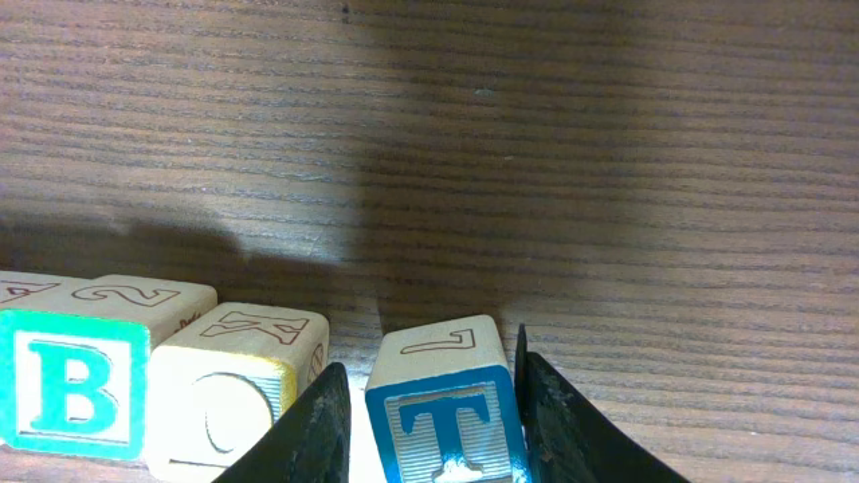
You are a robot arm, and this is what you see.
In terms of the image's left and right, which way does the cube near (82, 333) go to reach the block near (443, 411)?
=> right
Gripper should avoid the cube near (82, 333). Up or down in the image?
=> down
To reach the block near (443, 411) in this image, which way should the cube near (82, 333) go vertically?
=> down
